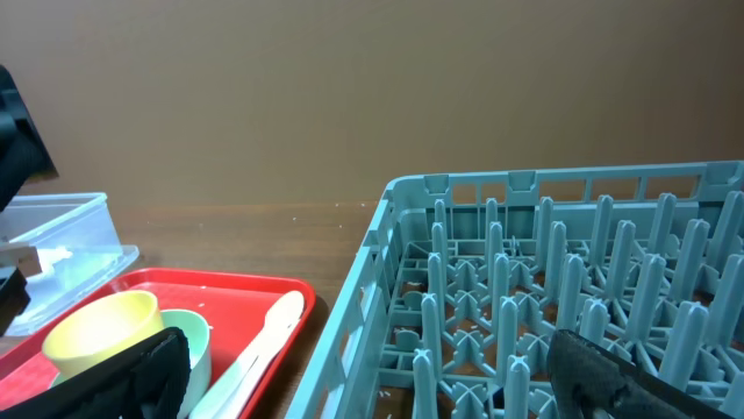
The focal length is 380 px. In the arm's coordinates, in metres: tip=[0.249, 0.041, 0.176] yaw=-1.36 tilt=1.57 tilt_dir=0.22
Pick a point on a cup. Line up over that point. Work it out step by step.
Cup: pixel (100, 326)
Spot straight below the gripper: below the image
Gap right in the image: about -0.226 m
Gap up in the image: about 0.153 m
Image right, in the arm's axes = (cos(yaw), sin(yaw)) = (cos(-1.36), sin(-1.36)) = (0.209, -0.978)
Image up, in the arm's axes = (-sin(yaw), cos(yaw)) = (0.978, 0.209)
Move = gap right * image right + gap up * image up = -0.226 * (0.209, -0.978) + 0.153 * (0.978, 0.209) = (0.102, 0.253) m
Target = tip + move = (0.249, 0.041) + (0.102, 0.253) = (0.351, 0.294) m
Length of the move = sqrt(0.102^2 + 0.253^2) = 0.273 m
Lined up to begin with (within 0.02 m)? 0.273 >= 0.02, so no
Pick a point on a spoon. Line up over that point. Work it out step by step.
Spoon: pixel (273, 326)
Spot straight below the gripper: below the image
Gap right in the image: about -0.119 m
Gap up in the image: about 0.217 m
Image right, in the arm's axes = (cos(yaw), sin(yaw)) = (cos(-1.36), sin(-1.36)) = (0.209, -0.978)
Image up, in the arm's axes = (-sin(yaw), cos(yaw)) = (0.978, 0.209)
Move = gap right * image right + gap up * image up = -0.119 * (0.209, -0.978) + 0.217 * (0.978, 0.209) = (0.187, 0.162) m
Target = tip + move = (0.249, 0.041) + (0.187, 0.162) = (0.436, 0.203) m
Length of the move = sqrt(0.187^2 + 0.162^2) = 0.247 m
Lined up to begin with (within 0.02 m)? 0.247 >= 0.02, so no
